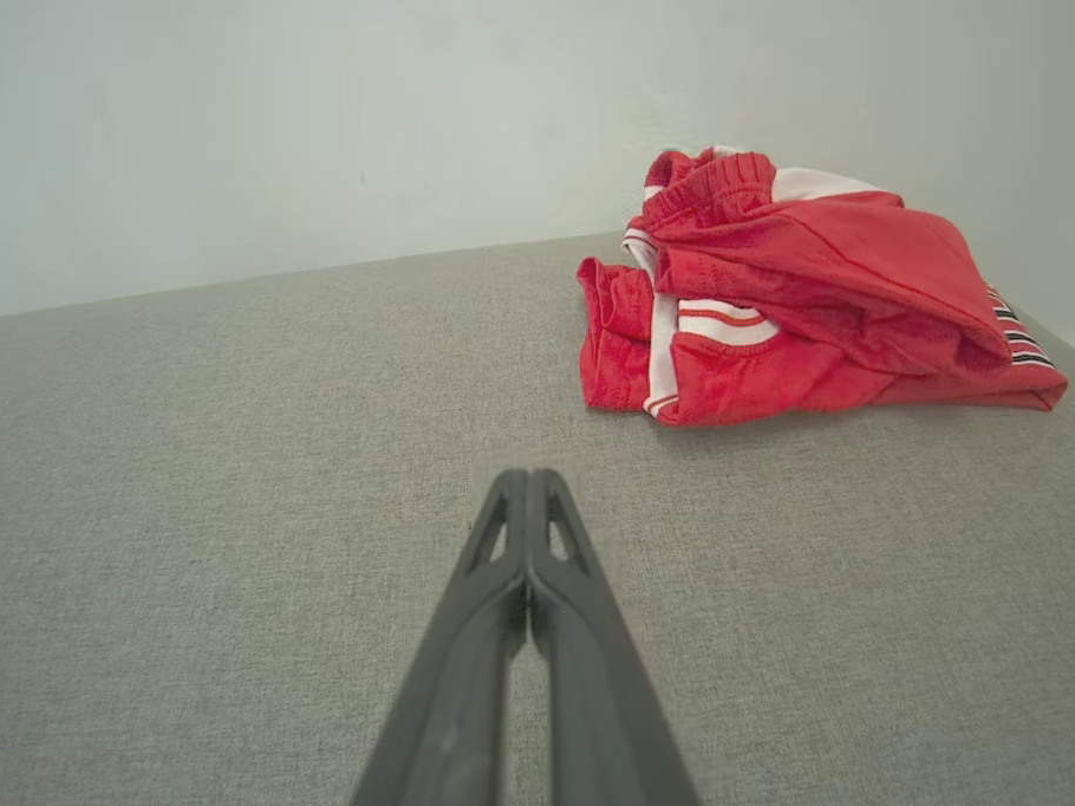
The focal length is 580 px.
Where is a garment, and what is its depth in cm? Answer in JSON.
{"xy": [801, 303], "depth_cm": 25.6}
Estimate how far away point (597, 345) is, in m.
0.283
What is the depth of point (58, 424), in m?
0.303
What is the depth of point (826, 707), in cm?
17.7
